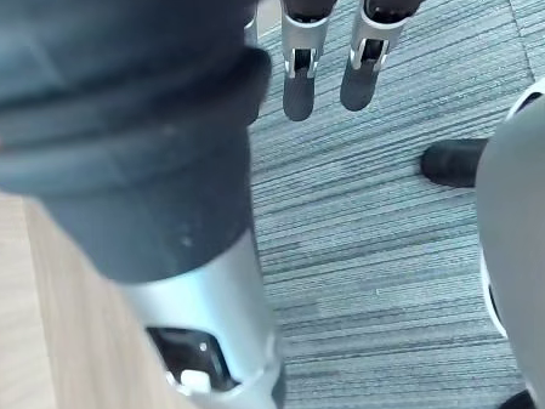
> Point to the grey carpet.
(385, 232)
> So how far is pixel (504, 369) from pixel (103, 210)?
63.2 cm or so.
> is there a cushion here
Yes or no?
No.
